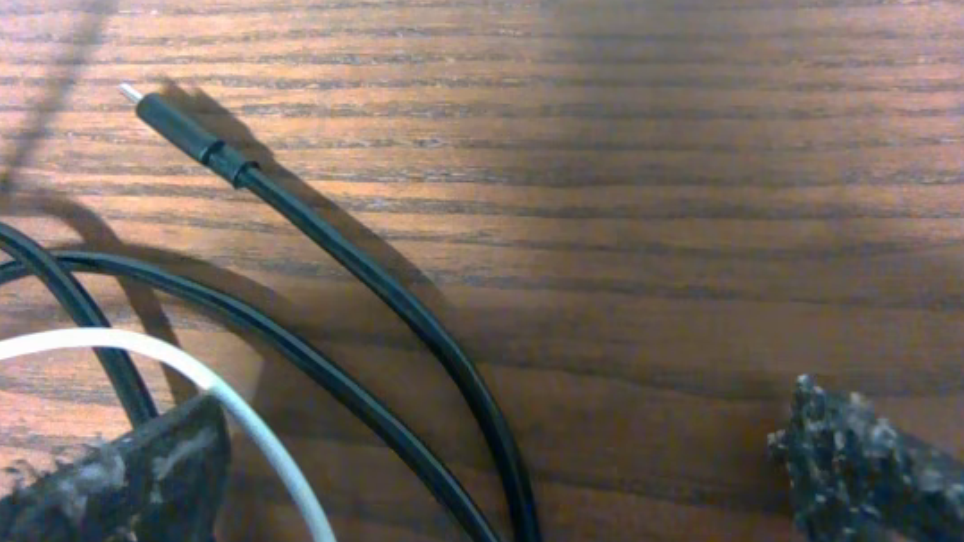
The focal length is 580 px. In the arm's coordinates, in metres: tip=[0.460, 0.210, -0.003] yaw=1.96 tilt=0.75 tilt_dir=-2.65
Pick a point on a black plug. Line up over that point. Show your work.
Black plug: at (163, 117)
Going straight down, the gripper lands at: (499, 463)
Error right in the picture: about -0.072 m
Error up in the picture: about 0.070 m
Picture right, in the arm's axes = (cos(yaw), sin(yaw)) = (cos(1.96), sin(1.96)) = (-0.379, 0.925)
Picture up, in the arm's axes = (-sin(yaw), cos(yaw)) = (-0.925, -0.379)
Move = error right * picture right + error up * picture up = -0.072 * (-0.379, 0.925) + 0.070 * (-0.925, -0.379) = (-0.037, -0.093) m
New position = tip + move = (0.460, 0.210) + (-0.037, -0.093) = (0.423, 0.117) m
Distance to move = sqrt((-0.037)^2 + (-0.093)^2) = 0.100 m
Lined up to begin with (within 0.02 m)? 0.100 >= 0.02, so no
